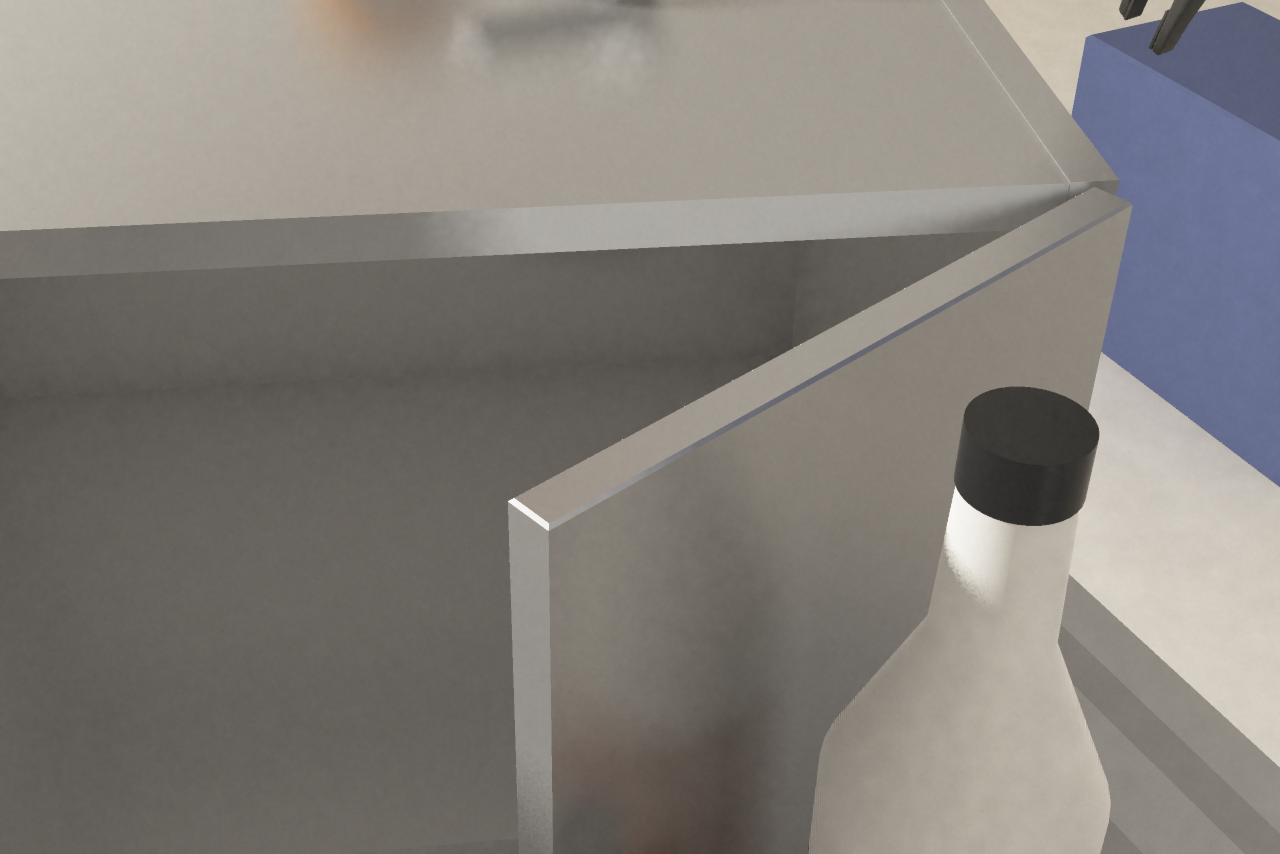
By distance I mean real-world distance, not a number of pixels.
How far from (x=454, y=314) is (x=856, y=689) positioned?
418 millimetres

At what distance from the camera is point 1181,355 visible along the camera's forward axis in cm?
202.2

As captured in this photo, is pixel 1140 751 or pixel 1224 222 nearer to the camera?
pixel 1140 751

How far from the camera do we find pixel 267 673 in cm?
71.7

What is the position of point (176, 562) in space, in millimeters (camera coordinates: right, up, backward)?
(-209, -61, -772)

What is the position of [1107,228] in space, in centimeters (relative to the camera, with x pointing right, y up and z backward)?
(13.6, 5.8, -49.7)

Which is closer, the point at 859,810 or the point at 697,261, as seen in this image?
the point at 859,810

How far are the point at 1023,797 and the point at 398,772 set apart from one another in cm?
32.3

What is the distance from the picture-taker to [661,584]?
1.365 ft

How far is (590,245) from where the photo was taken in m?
0.500

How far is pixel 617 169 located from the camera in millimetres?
510

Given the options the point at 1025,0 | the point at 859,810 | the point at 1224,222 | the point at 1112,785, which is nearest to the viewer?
the point at 859,810

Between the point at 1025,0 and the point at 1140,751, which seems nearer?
the point at 1140,751

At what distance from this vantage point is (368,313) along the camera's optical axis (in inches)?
34.31

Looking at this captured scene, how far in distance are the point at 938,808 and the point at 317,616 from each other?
0.392m

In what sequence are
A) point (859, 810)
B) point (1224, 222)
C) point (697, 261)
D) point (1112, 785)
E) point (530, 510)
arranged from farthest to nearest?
point (1224, 222), point (697, 261), point (1112, 785), point (859, 810), point (530, 510)

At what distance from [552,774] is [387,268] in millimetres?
479

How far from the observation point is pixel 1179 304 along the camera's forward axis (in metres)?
2.002

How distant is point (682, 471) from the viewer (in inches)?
15.77

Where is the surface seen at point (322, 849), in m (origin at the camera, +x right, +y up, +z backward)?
(-0.119, -0.159, -0.642)

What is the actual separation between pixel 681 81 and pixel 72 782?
360 millimetres

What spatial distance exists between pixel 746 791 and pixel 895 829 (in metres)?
0.081

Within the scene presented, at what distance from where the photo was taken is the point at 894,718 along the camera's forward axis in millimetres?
424
